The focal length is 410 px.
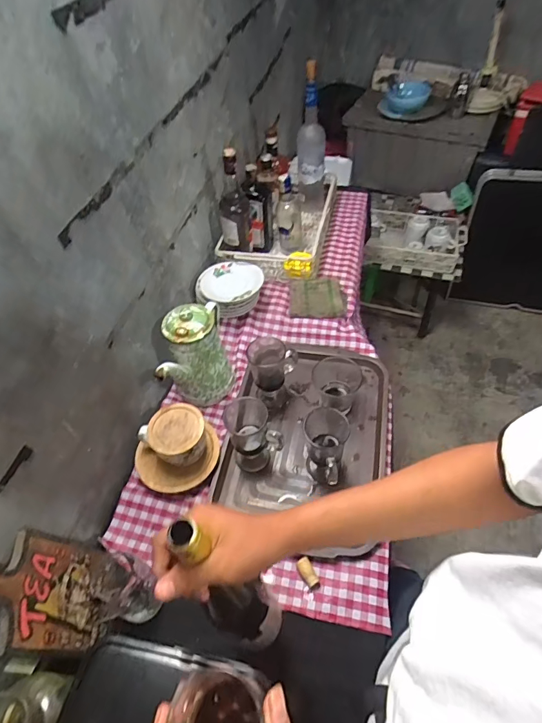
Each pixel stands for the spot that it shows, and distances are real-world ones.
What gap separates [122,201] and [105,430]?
0.388 meters

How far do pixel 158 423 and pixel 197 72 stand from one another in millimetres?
705

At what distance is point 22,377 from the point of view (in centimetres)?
52.7

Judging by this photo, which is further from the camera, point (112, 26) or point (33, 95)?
point (112, 26)

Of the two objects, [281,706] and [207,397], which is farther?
[207,397]

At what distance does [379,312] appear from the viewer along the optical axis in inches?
77.74

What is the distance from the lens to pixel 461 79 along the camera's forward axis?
1732mm

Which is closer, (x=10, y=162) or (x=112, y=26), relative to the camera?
(x=10, y=162)

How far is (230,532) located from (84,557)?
39.3cm

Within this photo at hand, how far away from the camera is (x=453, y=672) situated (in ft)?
0.964

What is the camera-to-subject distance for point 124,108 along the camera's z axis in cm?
64.9

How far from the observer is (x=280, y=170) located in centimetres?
114.5

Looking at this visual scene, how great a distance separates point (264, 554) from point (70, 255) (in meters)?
0.469

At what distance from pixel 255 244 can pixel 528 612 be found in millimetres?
983

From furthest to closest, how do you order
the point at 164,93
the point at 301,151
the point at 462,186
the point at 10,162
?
the point at 462,186 > the point at 301,151 > the point at 164,93 > the point at 10,162

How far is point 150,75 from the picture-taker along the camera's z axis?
70.3cm

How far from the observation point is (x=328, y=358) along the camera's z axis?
0.911 metres

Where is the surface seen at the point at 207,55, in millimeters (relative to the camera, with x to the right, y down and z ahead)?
(-135, -649, 879)

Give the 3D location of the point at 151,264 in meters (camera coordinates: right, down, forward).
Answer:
(-0.230, -0.188, 0.800)

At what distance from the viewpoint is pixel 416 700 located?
0.316m

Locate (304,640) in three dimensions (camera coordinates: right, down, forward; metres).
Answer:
(0.050, 0.409, 0.608)

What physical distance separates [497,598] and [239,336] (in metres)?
0.759

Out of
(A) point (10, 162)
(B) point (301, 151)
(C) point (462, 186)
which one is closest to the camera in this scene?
(A) point (10, 162)
